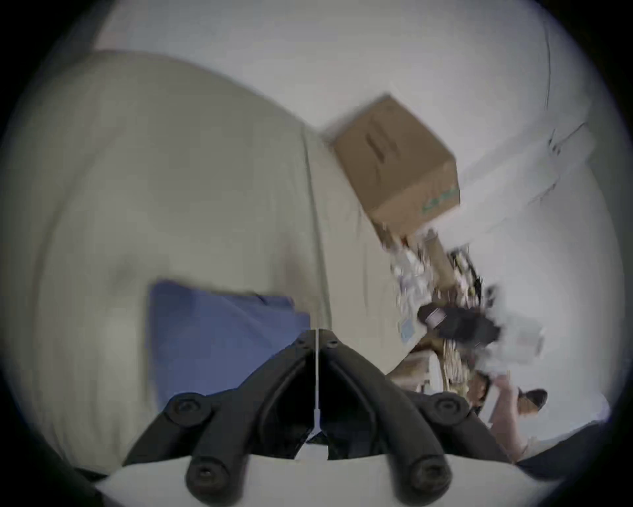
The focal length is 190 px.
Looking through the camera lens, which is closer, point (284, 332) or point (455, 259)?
point (284, 332)

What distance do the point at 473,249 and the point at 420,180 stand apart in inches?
108.91

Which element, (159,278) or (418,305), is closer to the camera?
(159,278)

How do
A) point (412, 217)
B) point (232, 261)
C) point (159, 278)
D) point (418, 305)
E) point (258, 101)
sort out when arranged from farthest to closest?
point (412, 217), point (418, 305), point (258, 101), point (232, 261), point (159, 278)

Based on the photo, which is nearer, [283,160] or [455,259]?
[283,160]

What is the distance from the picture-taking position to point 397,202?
82.9cm

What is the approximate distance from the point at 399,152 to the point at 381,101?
415 millimetres

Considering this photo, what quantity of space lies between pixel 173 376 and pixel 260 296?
165 millimetres

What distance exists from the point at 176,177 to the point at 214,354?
0.270 m

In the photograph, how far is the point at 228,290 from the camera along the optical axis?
23.6cm

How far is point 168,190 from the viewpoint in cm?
21.5

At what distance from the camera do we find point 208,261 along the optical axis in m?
0.231

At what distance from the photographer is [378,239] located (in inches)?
33.26

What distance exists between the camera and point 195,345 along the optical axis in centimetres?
17.0

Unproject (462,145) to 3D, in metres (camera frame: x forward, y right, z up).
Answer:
(1.198, 1.355, 1.014)

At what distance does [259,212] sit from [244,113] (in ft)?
1.384

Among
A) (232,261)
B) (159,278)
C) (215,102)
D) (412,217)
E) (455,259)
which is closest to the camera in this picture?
(159,278)

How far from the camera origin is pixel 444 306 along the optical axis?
211 millimetres

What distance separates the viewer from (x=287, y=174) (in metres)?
0.484

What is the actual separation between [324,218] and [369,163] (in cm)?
55.7

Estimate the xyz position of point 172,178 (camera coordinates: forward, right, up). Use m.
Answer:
(0.226, -0.230, 0.122)

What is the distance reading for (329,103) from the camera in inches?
33.11

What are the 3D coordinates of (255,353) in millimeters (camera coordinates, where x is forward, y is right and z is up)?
(219, -81, -132)
